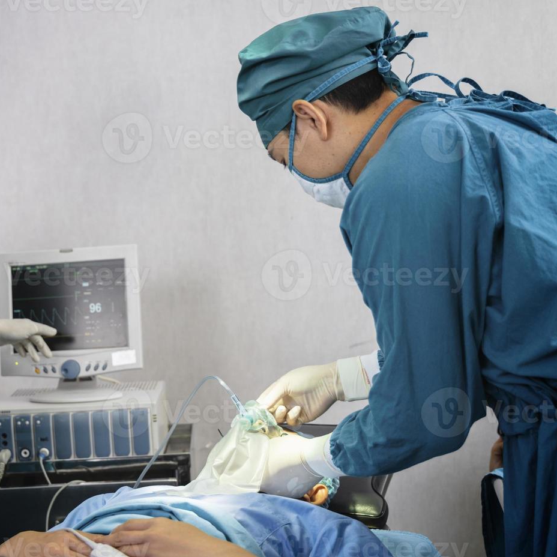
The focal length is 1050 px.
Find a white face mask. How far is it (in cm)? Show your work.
Location: (335, 182)
Endpoints: (307, 192), (404, 98)
Size in the image = √((404 − 307)² + (192 − 98)²) = 135 px
True size ≈ 19.8 cm
Depth = focal length × true size / size in the image = 1050 × 19.8 / 135 = 154.0 cm
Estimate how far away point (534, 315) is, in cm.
132.9
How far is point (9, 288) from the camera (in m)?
2.16
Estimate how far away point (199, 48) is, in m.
2.42
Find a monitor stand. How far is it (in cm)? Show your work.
Location: (76, 392)
Endpoints: (29, 398), (120, 392)
Size in the image = √((120 − 29)² + (398 − 392)²) = 91 px
True size ≈ 18.7 cm
Depth = focal length × true size / size in the image = 1050 × 18.7 / 91 = 215.8 cm
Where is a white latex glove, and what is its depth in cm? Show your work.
Location: (315, 390)
Endpoints: (261, 406), (367, 374)
Size in the image = √((367 − 261)² + (406 − 374)²) = 111 px
True size ≈ 18.8 cm
Depth = focal length × true size / size in the image = 1050 × 18.8 / 111 = 177.8 cm
